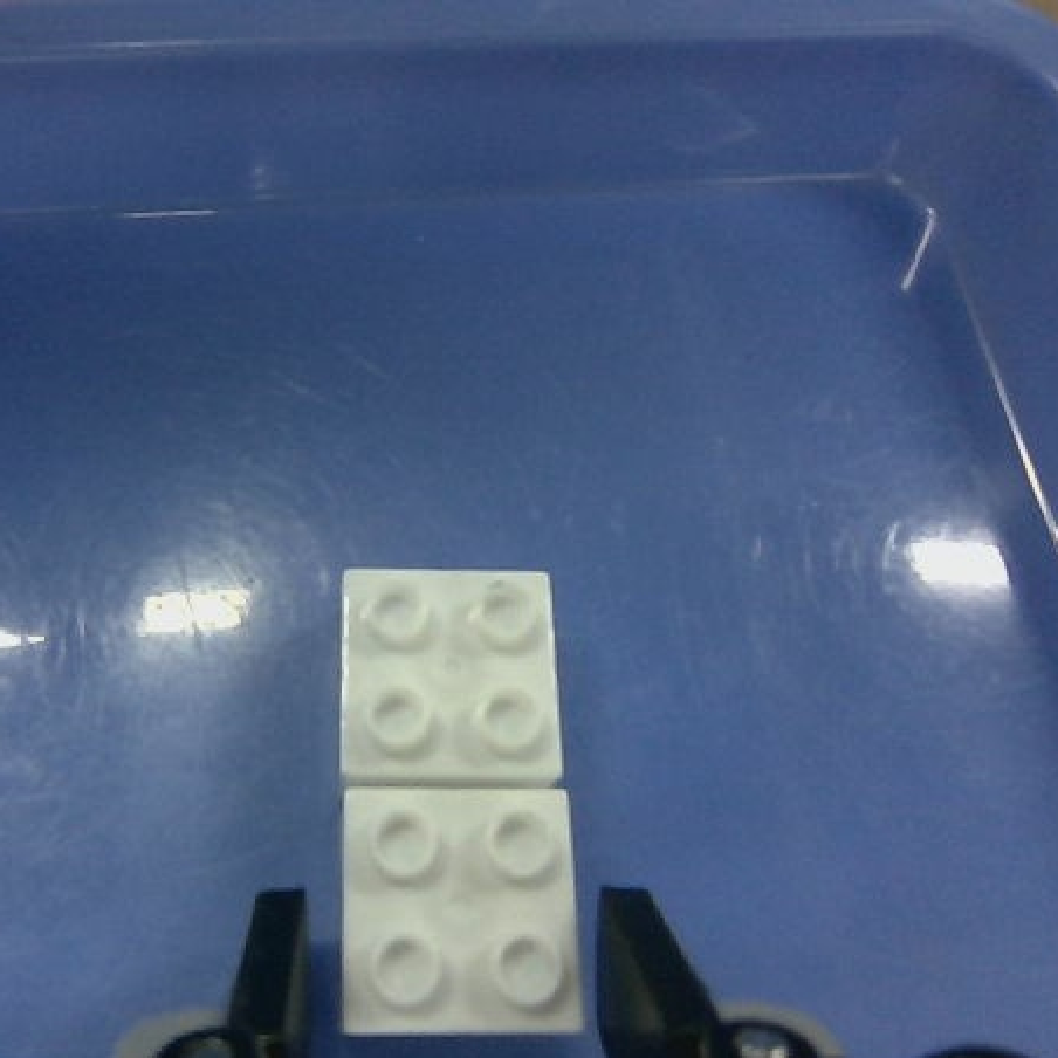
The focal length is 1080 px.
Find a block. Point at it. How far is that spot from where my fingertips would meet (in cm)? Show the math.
Where the fingertips would meet: at (454, 961), depth ≈ 16.0 cm
Block: at (457, 876), depth ≈ 15.0 cm
Forward = object depth − fingertip depth = 15.0 − 16.0 = -1.0 cm
Right of the fingertips ≈ 0.0 cm
Down from the fingertips ≈ -1.5 cm
Straight-line distance = √(forward² + right² + down²) = √((-1.0)² + 0.0² + (-1.5)²) = 1.8 cm
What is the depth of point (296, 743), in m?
0.175
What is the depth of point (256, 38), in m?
0.192
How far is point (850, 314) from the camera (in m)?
0.213
